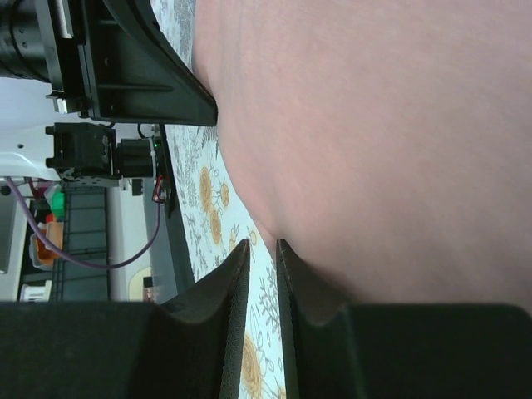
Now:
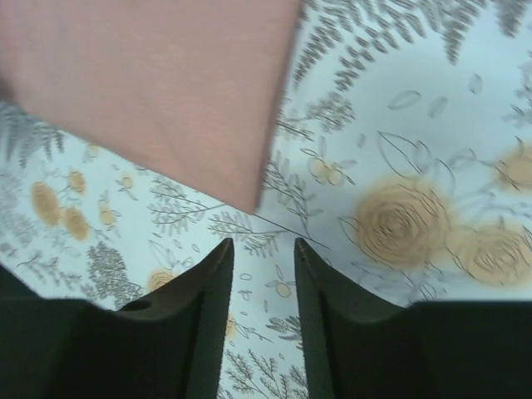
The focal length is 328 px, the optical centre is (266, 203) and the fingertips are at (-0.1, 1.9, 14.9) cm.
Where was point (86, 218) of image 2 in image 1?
[221, 231]
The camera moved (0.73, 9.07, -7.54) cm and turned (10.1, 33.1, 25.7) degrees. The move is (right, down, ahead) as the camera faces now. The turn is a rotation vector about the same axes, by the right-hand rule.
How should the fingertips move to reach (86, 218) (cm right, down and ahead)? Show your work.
Same point in image 1: (221, 231)
Lens distortion: small
Corrected for the turn = (221, 231) rotated by (-10.1, -33.1, -25.7) degrees = (24, 383)
Disparity in y = 383 - 218 = 165 px
Pixels from centre = 383 - 203 = 180 px
Depth = (focal length * move down - pixels from centre * move ahead) / disparity = (328 * 9.07 - 180 * (-7.54)) / 165 = (2974.96 - (-1357.2)) / 165 = 4332.16 / 165 = 26.3 cm
Right of the camera = (x - centre x) * depth / focal length = (86 - 266) * 26.3 / 328 = -14.4 cm
Down from the camera = (y - centre y) * depth / focal length = (218 - 203) * 26.3 / 328 = 1.2 cm
Offset = (right, down, depth) - fingertips = (-14.4, 1.2, 26.3) - (-0.1, 1.9, 14.9) = (-14.3, -0.7, 11.4) cm
Between the fingers? no
